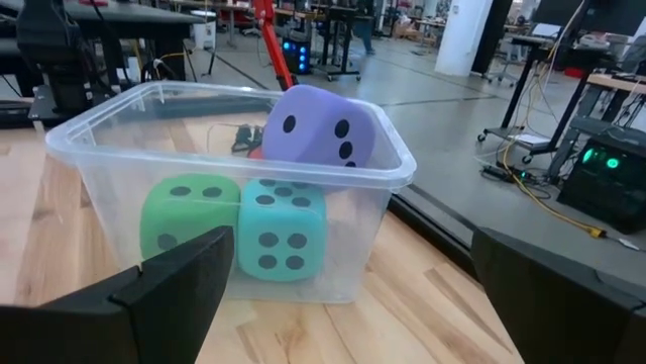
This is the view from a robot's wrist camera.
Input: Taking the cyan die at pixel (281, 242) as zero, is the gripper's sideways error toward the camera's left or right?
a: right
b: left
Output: a
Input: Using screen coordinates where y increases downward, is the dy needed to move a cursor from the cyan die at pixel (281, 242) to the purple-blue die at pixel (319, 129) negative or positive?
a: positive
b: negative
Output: b
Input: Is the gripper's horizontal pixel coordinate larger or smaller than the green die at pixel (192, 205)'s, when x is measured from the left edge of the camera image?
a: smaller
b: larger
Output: b
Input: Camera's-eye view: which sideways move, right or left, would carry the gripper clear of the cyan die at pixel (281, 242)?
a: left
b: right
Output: b
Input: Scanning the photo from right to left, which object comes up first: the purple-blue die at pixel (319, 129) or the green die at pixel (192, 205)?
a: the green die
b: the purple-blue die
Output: b
